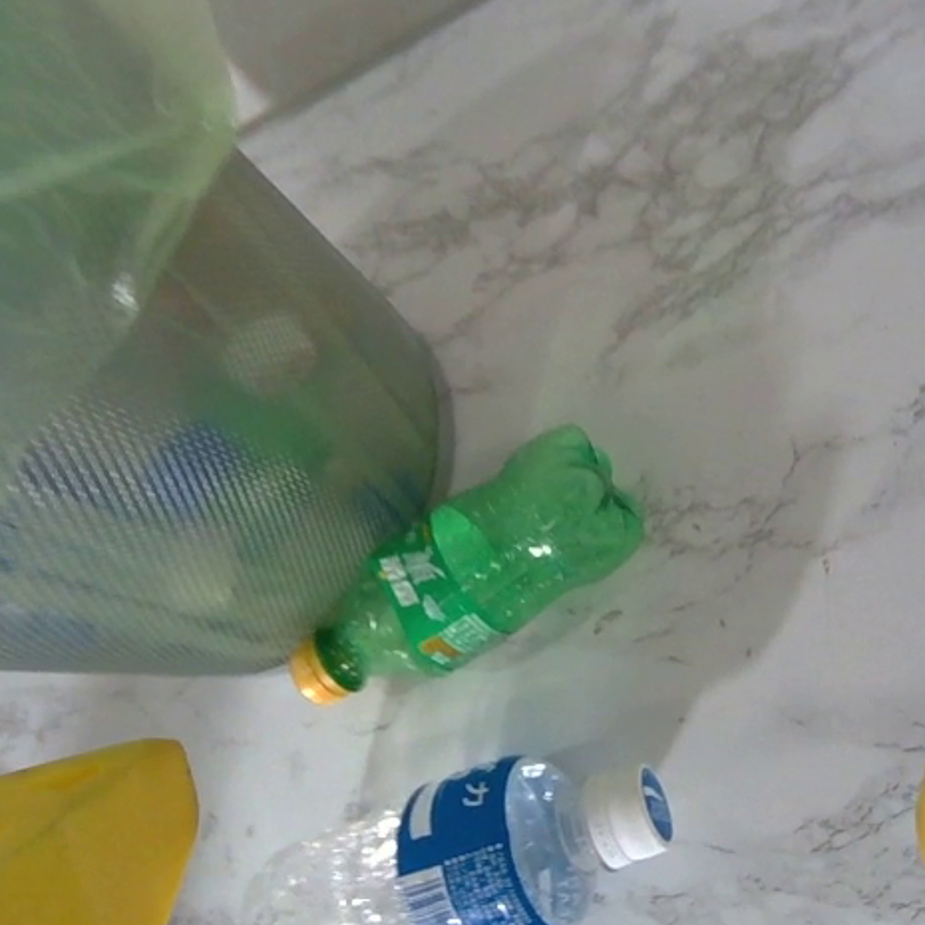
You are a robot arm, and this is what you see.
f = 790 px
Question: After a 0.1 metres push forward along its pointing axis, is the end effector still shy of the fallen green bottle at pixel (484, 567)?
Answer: Yes.

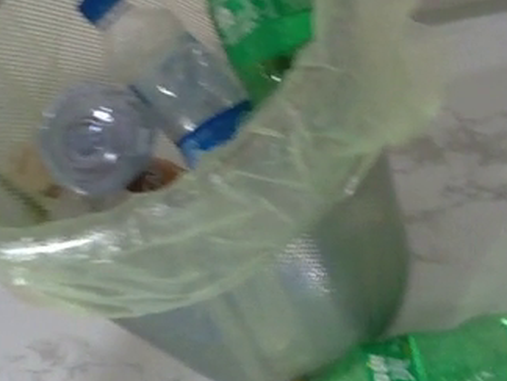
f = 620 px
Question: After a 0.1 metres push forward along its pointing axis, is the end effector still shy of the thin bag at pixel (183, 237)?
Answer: Yes.

